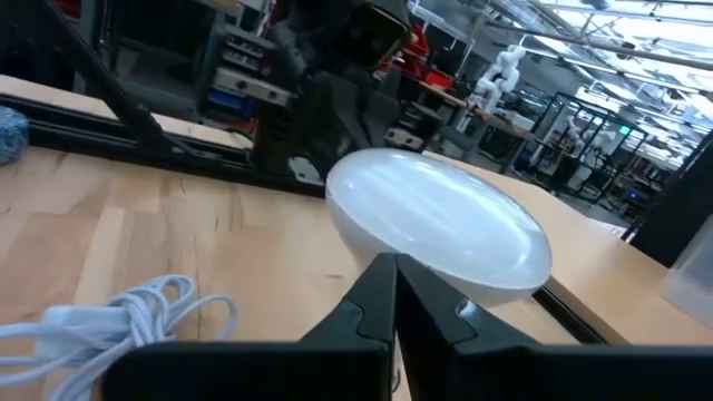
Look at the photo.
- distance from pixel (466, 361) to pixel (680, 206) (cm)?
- About 139.4 centimetres apart.
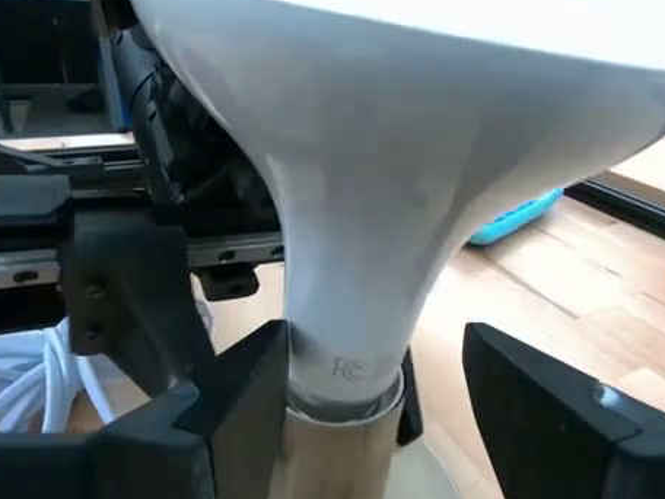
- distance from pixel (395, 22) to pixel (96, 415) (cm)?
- About 20.6 centimetres apart.
